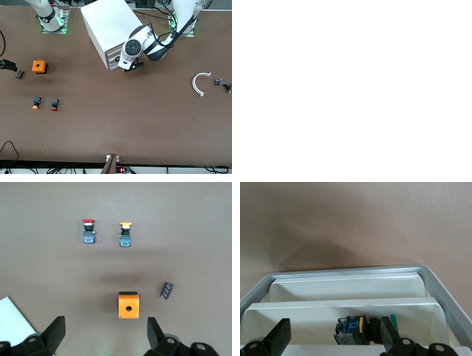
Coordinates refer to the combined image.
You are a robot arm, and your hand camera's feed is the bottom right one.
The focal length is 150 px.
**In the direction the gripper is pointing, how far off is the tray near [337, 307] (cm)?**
3.0

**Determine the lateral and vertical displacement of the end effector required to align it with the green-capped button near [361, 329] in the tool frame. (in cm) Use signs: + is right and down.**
(+2.8, +1.7)

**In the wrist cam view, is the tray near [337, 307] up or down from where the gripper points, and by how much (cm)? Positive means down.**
-0.2

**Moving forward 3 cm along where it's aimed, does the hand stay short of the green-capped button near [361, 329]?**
no

